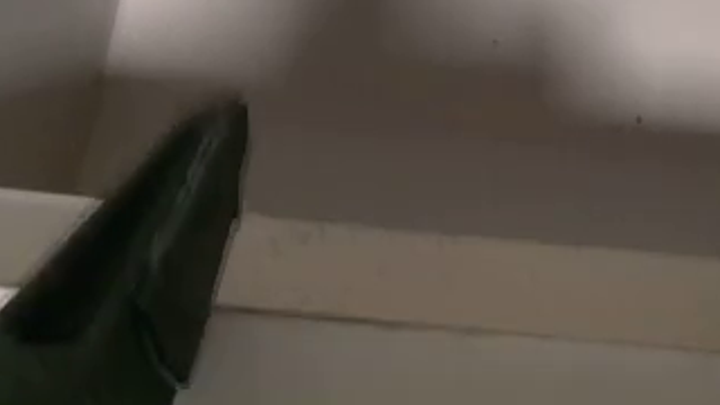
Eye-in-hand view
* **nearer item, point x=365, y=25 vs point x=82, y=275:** point x=82, y=275
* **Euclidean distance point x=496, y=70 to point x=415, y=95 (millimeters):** 38
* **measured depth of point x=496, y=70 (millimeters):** 325
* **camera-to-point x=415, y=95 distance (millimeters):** 329
